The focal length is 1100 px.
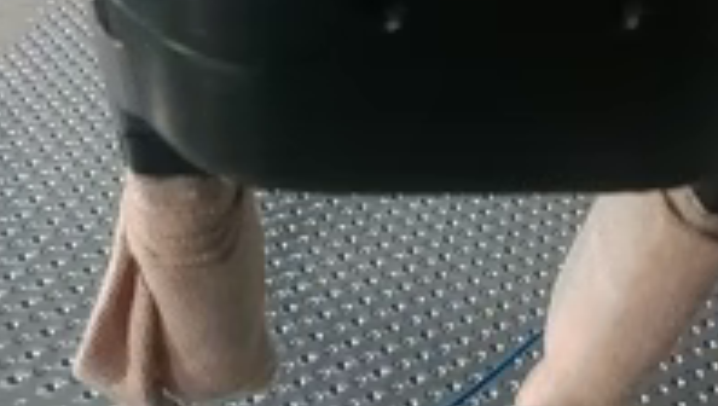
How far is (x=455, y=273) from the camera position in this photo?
0.67 metres

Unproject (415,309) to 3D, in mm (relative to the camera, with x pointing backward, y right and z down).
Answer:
(-637, 33, 62)

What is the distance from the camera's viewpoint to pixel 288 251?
0.67m

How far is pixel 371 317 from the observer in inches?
24.71

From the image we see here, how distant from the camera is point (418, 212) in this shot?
729mm

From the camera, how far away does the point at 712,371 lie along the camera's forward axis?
61.1 centimetres

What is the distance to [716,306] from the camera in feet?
2.19

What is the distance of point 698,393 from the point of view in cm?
59.3

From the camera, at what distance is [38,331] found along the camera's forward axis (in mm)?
585

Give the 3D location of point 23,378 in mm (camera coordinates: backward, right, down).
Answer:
(-552, -170, 89)

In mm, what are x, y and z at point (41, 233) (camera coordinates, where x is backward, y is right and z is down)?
(-664, -191, 19)

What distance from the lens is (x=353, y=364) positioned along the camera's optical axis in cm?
58.9
